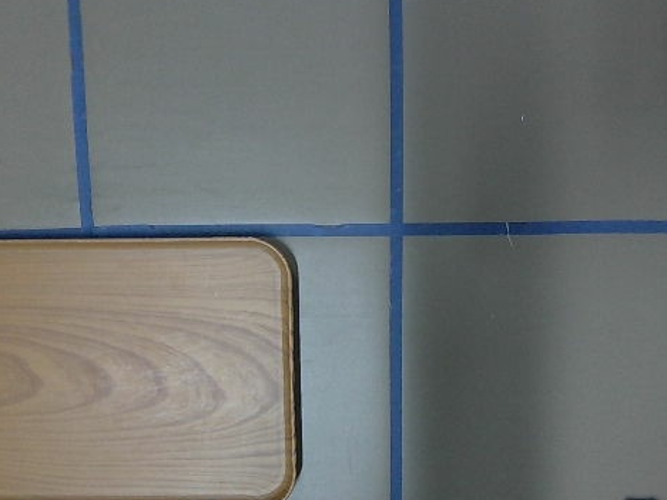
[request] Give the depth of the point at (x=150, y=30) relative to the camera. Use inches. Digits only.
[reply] 20.3
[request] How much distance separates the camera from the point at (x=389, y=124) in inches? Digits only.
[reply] 20.1
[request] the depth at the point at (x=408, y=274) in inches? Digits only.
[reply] 20.4
